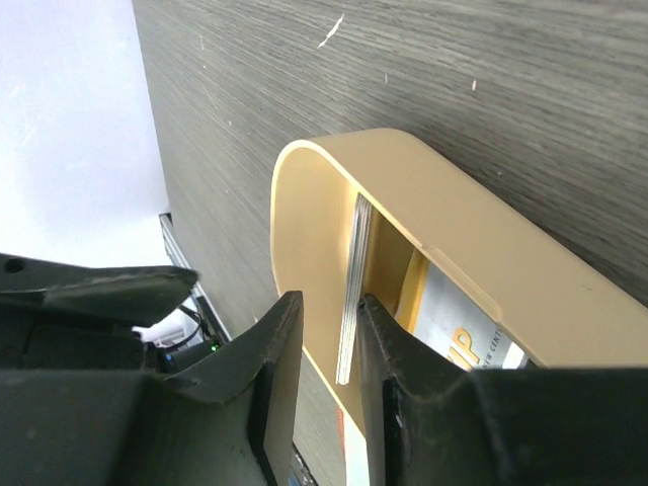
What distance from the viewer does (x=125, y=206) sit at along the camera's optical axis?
724 millimetres

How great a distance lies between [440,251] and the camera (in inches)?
4.04

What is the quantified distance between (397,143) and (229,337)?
456 mm

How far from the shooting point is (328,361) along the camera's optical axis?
0.180 meters

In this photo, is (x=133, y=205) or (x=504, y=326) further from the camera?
(x=133, y=205)

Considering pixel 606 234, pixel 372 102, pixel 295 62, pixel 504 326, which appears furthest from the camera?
pixel 295 62

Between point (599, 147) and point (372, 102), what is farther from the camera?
point (372, 102)

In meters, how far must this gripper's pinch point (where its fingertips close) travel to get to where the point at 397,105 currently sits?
0.077

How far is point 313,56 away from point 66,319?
0.547 feet

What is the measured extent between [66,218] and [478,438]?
772 mm

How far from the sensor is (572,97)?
10.7cm

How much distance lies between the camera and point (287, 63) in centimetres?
22.9

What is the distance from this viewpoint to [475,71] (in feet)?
0.425

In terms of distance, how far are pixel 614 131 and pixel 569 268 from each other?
34mm

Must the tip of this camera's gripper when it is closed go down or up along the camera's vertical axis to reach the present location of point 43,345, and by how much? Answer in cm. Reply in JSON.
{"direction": "down", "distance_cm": 2.7}

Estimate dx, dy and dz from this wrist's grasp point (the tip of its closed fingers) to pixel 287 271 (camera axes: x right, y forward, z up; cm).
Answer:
(-1.6, 3.4, 0.8)

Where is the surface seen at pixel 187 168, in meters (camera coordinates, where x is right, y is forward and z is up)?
(-0.150, 0.487, 0.082)

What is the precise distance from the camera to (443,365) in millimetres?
83

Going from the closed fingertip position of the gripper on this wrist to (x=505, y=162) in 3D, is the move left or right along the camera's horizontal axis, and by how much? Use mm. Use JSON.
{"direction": "right", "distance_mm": 53}

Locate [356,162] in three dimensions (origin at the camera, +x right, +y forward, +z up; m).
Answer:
(0.010, 0.130, 0.024)

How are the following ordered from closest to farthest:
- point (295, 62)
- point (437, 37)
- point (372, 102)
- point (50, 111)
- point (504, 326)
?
1. point (504, 326)
2. point (437, 37)
3. point (372, 102)
4. point (295, 62)
5. point (50, 111)

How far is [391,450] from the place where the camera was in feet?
0.207

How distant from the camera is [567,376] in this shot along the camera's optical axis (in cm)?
3.4

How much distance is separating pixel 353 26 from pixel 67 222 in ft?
2.176

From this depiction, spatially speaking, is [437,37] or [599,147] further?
[437,37]

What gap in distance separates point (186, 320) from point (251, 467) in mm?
623

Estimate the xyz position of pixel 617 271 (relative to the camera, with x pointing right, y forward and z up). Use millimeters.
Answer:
(75, 108, -7)
